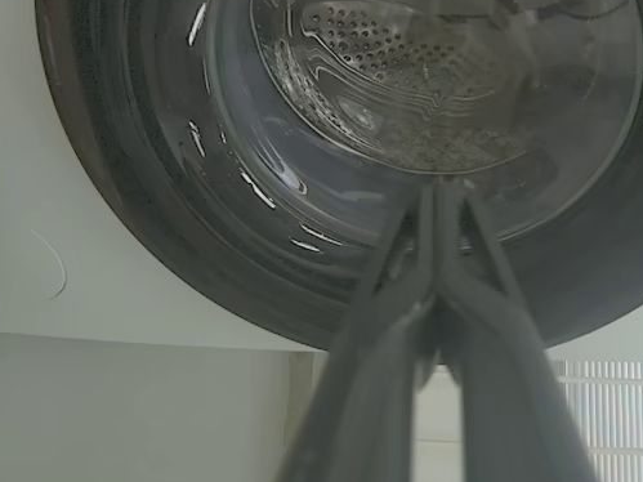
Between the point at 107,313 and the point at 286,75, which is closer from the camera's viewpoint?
the point at 286,75

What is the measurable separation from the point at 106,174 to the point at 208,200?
73 mm

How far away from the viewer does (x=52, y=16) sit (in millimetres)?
431

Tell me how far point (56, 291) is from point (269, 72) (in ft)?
1.05

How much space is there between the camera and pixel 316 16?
1.584 feet

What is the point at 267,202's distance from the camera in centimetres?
52.0

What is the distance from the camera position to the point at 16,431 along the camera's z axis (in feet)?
2.73

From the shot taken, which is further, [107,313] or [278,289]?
[107,313]

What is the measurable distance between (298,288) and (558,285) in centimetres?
21.2

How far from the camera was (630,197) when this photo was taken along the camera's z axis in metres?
0.43

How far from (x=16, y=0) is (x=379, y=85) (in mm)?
266

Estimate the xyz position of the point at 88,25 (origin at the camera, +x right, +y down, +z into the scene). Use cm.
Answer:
(-15.0, -14.0, 43.1)

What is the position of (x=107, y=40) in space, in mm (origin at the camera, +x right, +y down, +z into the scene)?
(-139, -132, 437)

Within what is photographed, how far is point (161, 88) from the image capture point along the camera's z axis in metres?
0.46

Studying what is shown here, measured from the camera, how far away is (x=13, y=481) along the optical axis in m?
0.84

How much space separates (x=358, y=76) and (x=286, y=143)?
8.2cm

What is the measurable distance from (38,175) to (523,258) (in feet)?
1.35

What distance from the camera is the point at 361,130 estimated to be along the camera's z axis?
0.54 m

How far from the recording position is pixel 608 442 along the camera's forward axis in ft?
6.06

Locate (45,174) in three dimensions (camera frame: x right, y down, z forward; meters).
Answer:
(-0.227, -0.057, 0.580)

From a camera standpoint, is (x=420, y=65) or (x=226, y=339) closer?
(x=420, y=65)
